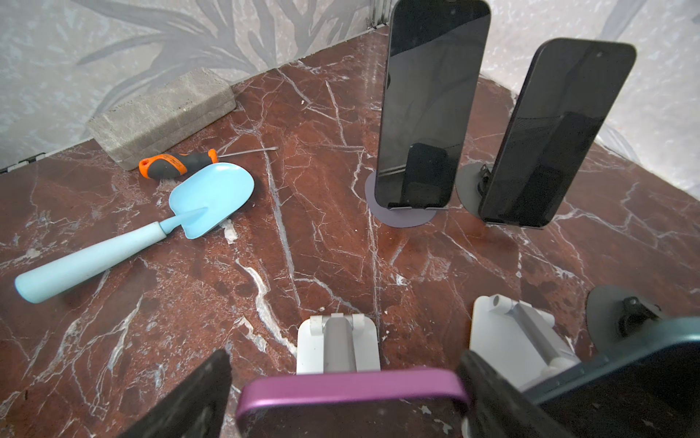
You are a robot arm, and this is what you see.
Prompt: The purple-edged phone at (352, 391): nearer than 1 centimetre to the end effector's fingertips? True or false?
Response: false

